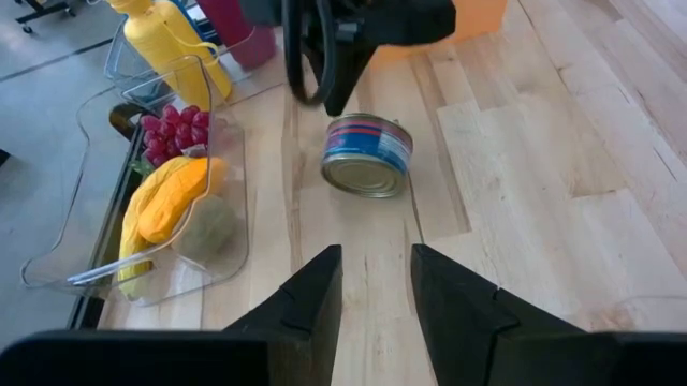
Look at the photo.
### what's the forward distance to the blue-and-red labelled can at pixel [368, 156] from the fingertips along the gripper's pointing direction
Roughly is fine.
7 inches in the pointing direction.

